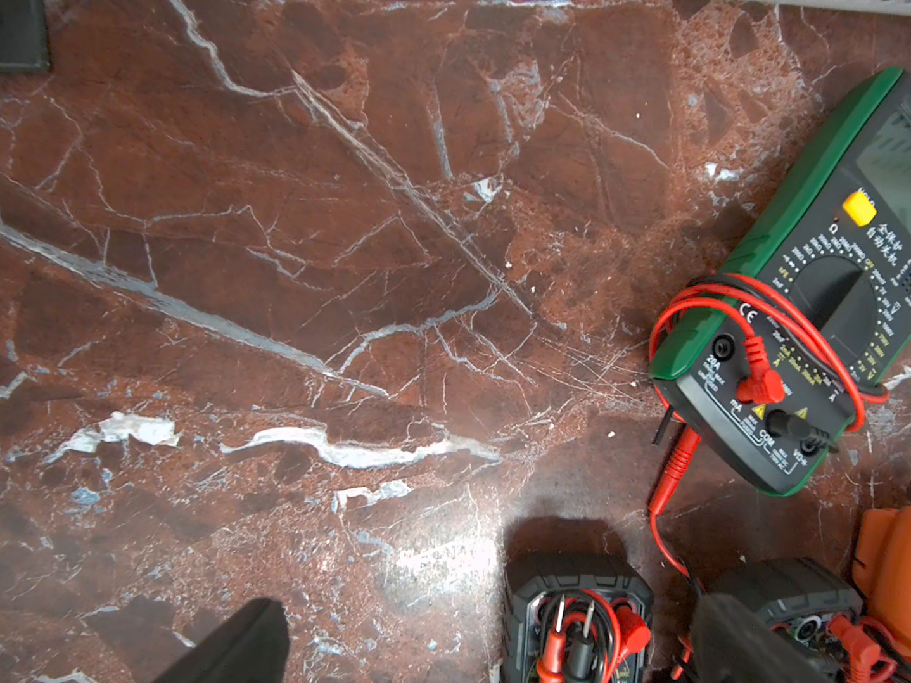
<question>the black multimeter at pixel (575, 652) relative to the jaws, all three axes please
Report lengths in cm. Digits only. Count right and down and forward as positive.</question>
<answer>(3.3, 7.3, 3.9)</answer>
